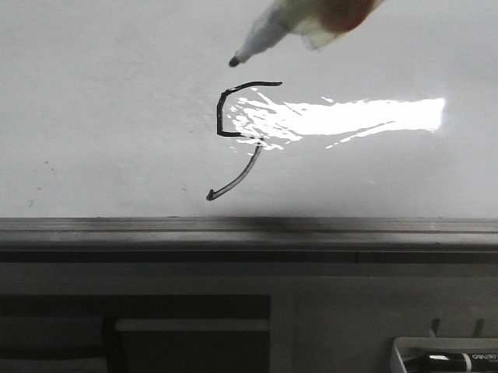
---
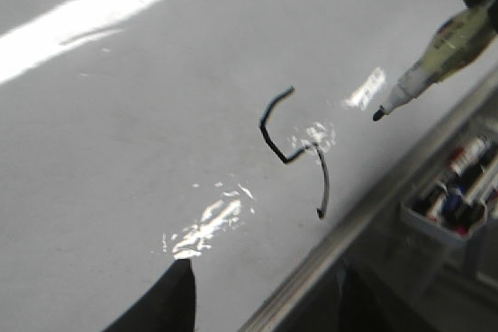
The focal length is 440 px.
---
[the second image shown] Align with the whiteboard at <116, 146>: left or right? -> Left
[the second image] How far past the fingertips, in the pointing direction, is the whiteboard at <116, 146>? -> 17.1 cm
